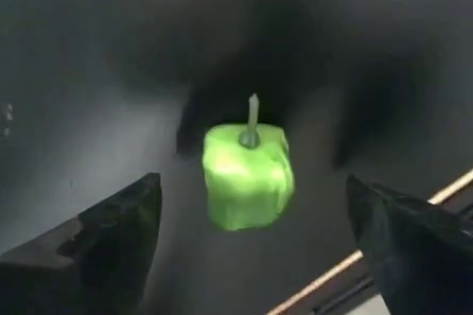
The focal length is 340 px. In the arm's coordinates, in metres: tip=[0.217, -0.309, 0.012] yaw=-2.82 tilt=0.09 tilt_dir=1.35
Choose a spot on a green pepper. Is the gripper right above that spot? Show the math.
Green pepper: pixel (248, 176)
Spot straight below the gripper: (256, 187)
Error right in the picture ≈ -0.003 m
Error up in the picture ≈ 0.010 m
Picture right, in the arm's axes = (cos(yaw), sin(yaw)) = (cos(-2.82), sin(-2.82)) = (-0.949, -0.316)
Picture up, in the arm's axes = (-sin(yaw), cos(yaw)) = (0.316, -0.949)
Move = error right × picture right + error up × picture up = -0.003 × (-0.949, -0.316) + 0.010 × (0.316, -0.949) = (0.006, -0.009) m
New position = tip + move = (0.217, -0.309) + (0.006, -0.009) = (0.223, -0.318) m
Length of the move = √(0.006² + (-0.009)²) = 0.011 m
Lined up (within 0.02 m)? 0.011 < 0.02, so yes
